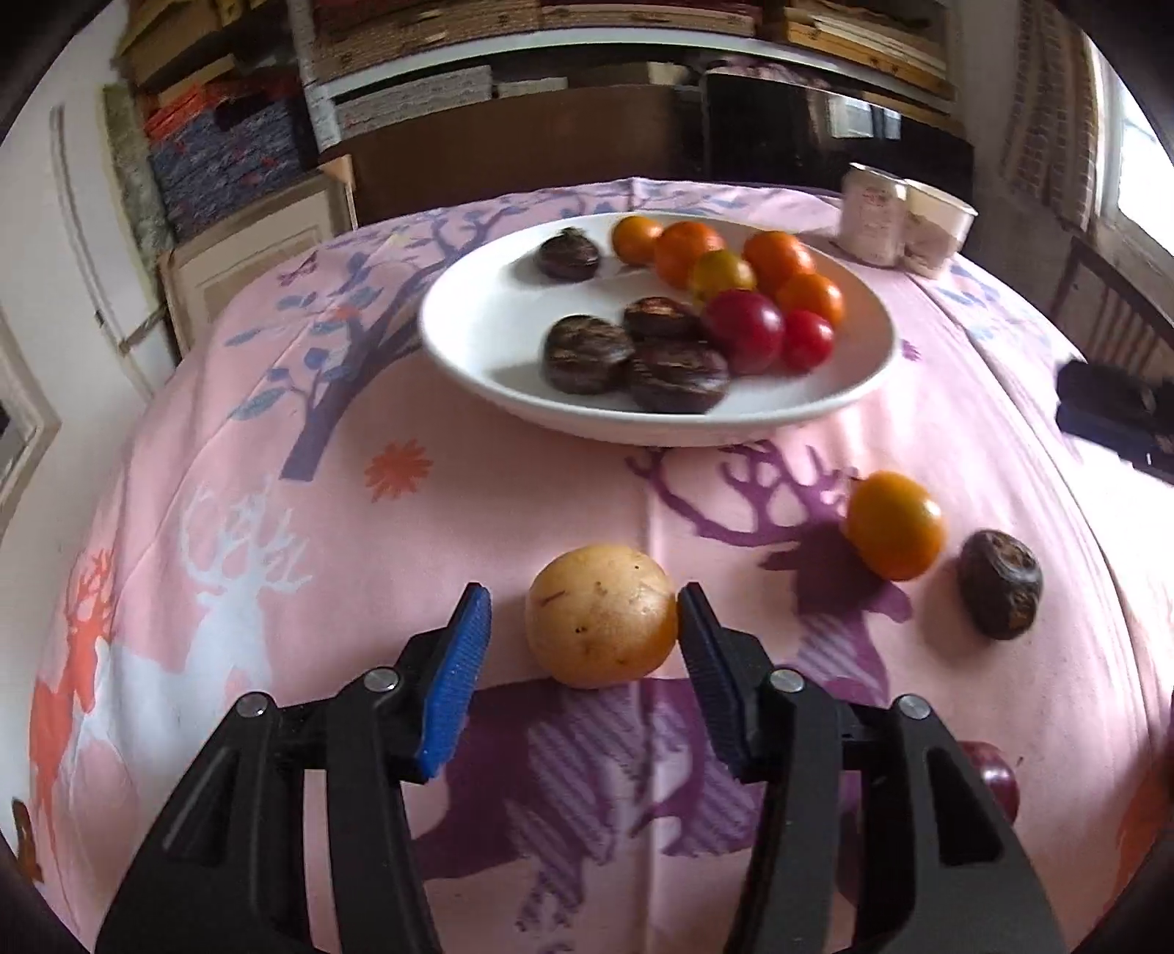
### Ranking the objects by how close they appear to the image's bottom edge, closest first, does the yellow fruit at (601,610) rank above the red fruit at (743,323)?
yes

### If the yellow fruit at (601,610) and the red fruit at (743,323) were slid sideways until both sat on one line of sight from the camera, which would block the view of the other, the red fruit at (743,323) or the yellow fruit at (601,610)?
the yellow fruit

